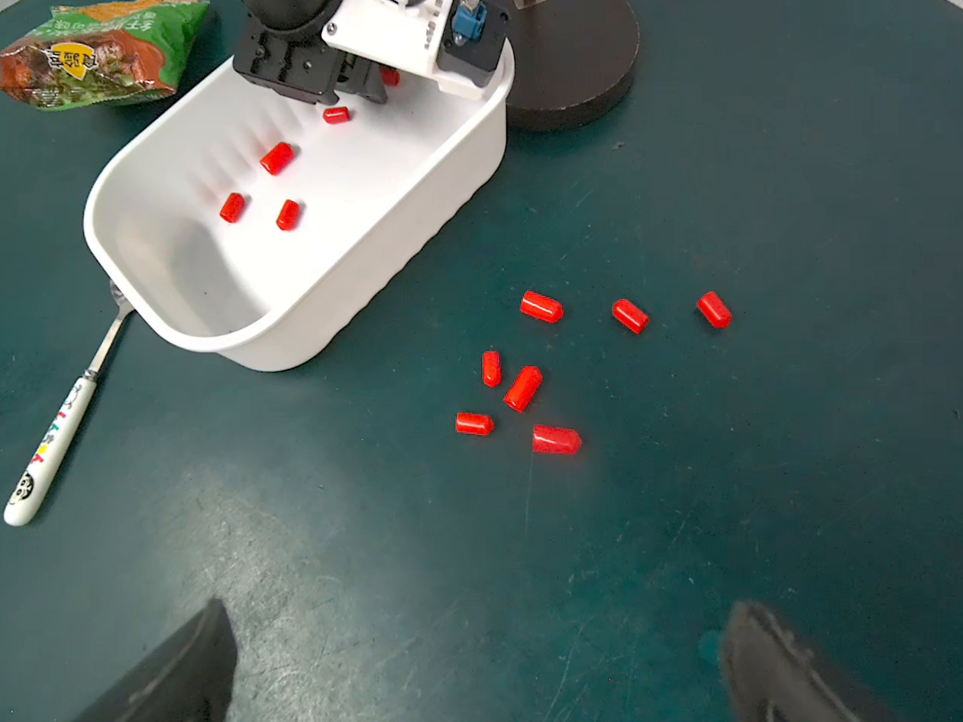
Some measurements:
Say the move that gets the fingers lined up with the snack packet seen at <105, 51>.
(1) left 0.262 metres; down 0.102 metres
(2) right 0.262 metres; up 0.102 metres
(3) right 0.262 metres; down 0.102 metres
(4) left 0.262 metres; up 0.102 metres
4
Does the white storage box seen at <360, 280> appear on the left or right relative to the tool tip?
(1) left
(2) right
1
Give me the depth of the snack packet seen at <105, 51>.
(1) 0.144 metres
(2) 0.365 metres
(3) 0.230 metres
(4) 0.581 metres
2
